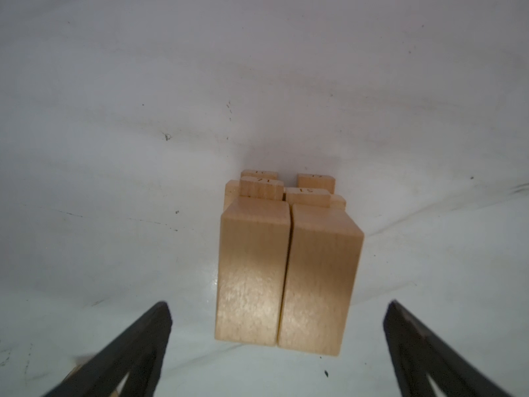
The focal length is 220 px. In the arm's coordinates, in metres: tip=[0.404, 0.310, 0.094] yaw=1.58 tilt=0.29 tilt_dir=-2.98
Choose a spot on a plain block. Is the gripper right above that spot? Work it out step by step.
Plain block: pixel (256, 219)
Where the gripper would land: (274, 304)
Error right in the picture ≈ -0.008 m
Error up in the picture ≈ 0.037 m
Picture right, in the arm's axes = (cos(yaw), sin(yaw)) = (cos(1.58), sin(1.58)) = (-0.009, 1.000)
Picture up, in the arm's axes = (-sin(yaw), cos(yaw)) = (-1.000, -0.009)
Move = error right · picture right + error up · picture up = -0.008 · (-0.009, 1.000) + 0.037 · (-1.000, -0.009) = (-0.037, -0.008) m
New position = tip + move = (0.404, 0.310) + (-0.037, -0.008) = (0.367, 0.302) m
Length of the move = √((-0.037)² + (-0.008)²) = 0.038 m
Lined up (within 0.02 m)? 0.038 ≥ 0.02, so no
